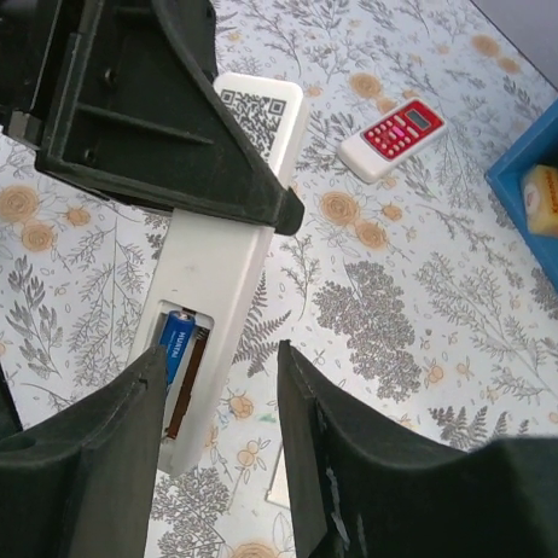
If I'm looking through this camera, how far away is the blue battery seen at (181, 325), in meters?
Maybe 0.173m.
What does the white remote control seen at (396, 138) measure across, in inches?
About 2.0in across.
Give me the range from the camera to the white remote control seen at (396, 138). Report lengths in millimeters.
I'd estimate 495mm.
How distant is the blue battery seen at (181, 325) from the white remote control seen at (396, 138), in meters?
Just about 0.416m.
